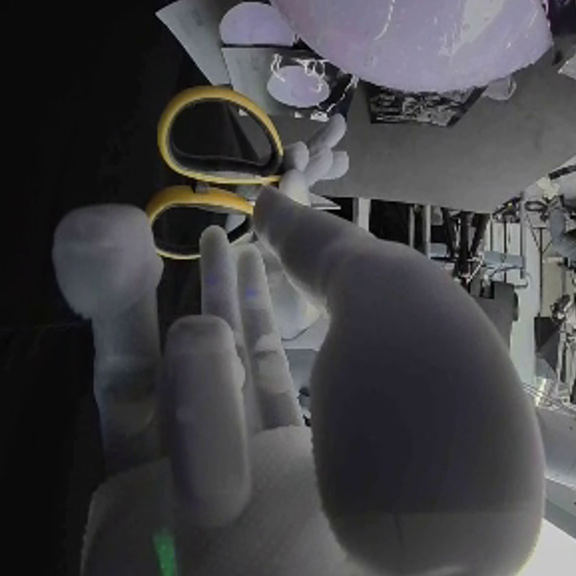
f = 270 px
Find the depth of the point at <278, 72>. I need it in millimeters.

313

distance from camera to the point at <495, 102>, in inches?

10.5

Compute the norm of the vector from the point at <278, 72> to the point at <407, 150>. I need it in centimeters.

26.7

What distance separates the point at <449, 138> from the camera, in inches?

14.8

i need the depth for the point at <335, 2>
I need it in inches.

3.1

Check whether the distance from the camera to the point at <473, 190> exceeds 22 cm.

Yes.

